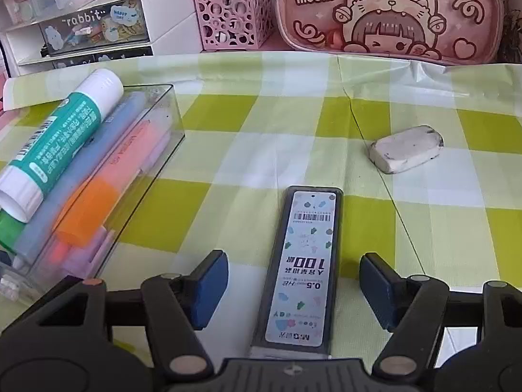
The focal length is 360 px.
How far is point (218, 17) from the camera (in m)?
0.354
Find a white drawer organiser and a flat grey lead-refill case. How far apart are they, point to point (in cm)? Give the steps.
White drawer organiser: pixel (89, 20), depth ≈ 28.0 cm
Flat grey lead-refill case: pixel (305, 251), depth ≈ 16.6 cm
Gap in the image plane ≈ 27.3 cm
Depth gap = 28.0 - 16.6 = 11.4 cm
Total distance = sqrt(gap in the image plane^2 + depth gap^2) = sqrt(27.3^2 + 11.4^2) = 29.6 cm
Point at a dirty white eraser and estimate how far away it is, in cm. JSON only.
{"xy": [405, 143], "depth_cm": 21.7}
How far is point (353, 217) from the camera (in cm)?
18.8
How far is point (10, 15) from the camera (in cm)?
27.3
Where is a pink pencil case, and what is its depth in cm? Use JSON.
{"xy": [391, 11], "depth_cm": 29.1}
